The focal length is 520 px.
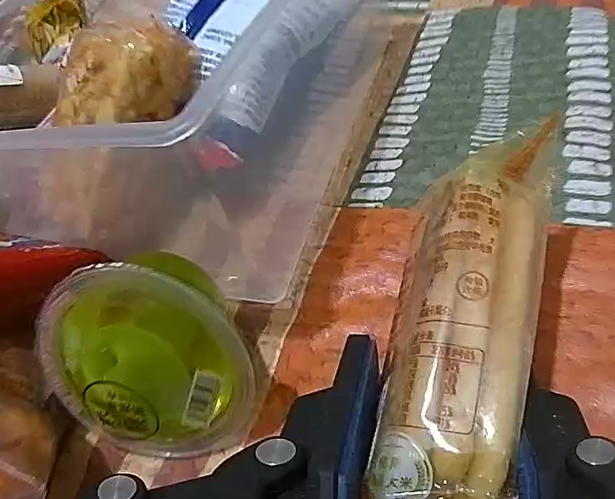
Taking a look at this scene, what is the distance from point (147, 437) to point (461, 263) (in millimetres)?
97

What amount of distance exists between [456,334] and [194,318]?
0.209ft

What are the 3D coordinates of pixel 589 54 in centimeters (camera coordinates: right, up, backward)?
(10.7, 7.7, -17.3)

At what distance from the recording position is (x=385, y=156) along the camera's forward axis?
0.187 m

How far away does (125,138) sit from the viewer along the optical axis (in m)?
0.112

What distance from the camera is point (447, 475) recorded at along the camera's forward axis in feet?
0.256

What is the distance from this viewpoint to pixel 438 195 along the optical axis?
11.2 cm

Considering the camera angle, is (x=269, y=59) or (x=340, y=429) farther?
(x=269, y=59)

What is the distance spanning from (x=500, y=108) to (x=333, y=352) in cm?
10.8

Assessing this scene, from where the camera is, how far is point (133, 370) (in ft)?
0.405

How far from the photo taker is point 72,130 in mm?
122

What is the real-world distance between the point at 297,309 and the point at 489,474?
89mm

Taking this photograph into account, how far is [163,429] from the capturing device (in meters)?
0.132

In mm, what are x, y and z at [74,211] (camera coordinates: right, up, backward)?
(-74, 11, -153)

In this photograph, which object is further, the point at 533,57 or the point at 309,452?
the point at 533,57

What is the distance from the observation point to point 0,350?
0.443ft

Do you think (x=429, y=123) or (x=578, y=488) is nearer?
(x=578, y=488)

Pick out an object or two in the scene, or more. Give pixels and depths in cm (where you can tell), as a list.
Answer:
- green jelly cup (148,352): 12.2 cm
- clear plastic bin (19,149)
